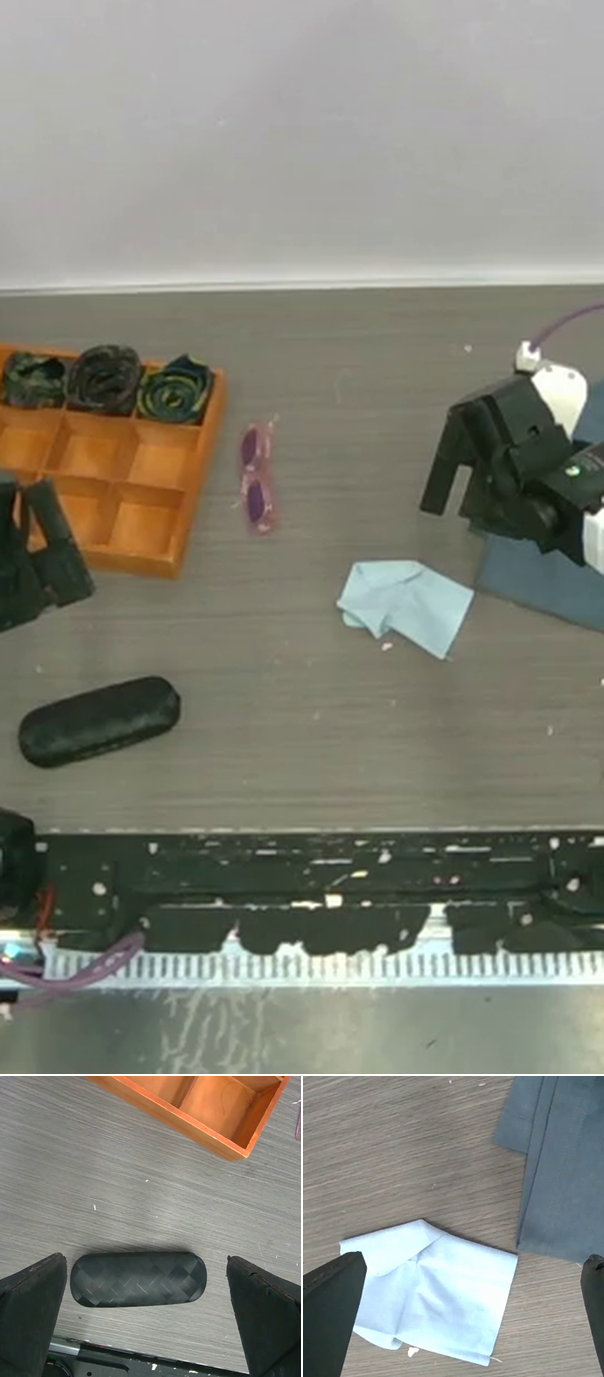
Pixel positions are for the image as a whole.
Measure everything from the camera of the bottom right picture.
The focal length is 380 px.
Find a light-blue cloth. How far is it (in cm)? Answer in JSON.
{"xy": [429, 1292], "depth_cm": 27.5}
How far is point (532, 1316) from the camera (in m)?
0.27
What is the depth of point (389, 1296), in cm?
27.7
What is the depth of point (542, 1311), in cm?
27.1
